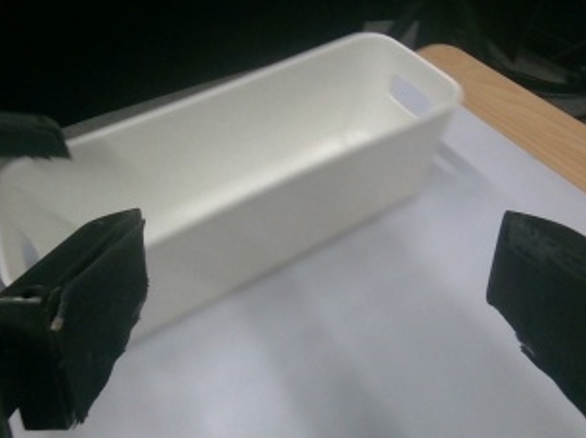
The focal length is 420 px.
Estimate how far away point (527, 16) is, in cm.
119.8
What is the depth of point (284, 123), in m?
0.324
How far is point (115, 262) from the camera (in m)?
0.077
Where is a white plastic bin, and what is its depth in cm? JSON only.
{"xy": [257, 167], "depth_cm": 34.2}
